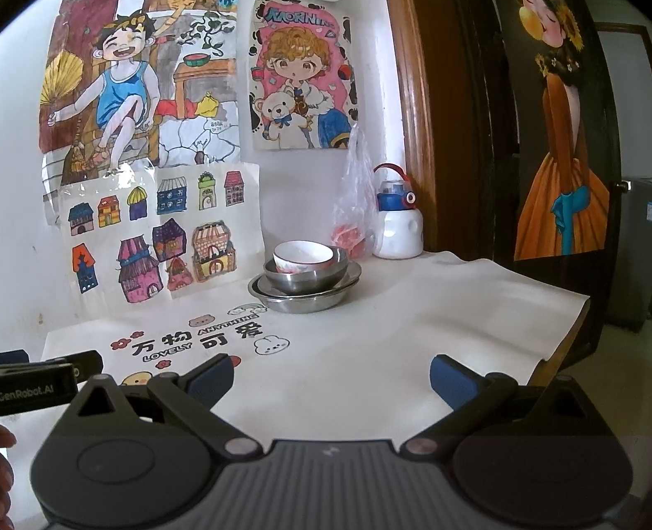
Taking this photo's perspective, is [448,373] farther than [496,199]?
No

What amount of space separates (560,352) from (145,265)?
24.19 inches

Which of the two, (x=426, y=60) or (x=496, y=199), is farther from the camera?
(x=496, y=199)

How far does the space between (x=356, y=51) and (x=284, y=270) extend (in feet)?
1.900

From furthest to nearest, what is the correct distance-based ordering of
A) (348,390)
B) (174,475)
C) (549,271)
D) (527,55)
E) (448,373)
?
(549,271), (527,55), (348,390), (448,373), (174,475)

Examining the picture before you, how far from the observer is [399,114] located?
2.149 ft

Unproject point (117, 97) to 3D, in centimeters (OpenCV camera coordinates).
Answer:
(-35.2, -28.8, 37.4)

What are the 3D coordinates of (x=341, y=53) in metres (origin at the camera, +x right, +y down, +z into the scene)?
(0.034, -0.496, 0.595)

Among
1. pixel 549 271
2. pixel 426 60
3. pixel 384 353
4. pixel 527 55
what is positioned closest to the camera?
pixel 384 353

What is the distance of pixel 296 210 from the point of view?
2.042 ft

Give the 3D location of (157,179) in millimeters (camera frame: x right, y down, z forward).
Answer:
(-284, -147, 449)

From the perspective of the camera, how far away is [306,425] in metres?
0.217

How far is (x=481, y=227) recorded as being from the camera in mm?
770

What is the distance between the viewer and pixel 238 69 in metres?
0.485

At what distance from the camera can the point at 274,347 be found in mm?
335

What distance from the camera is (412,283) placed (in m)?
0.478

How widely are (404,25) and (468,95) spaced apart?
0.247 meters

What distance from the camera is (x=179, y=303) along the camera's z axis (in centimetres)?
48.0

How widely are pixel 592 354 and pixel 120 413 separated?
1.779 metres

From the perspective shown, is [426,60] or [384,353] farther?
[426,60]

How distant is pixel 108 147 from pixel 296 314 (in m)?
0.419

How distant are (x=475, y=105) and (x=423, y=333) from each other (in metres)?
0.679

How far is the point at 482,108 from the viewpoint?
679mm
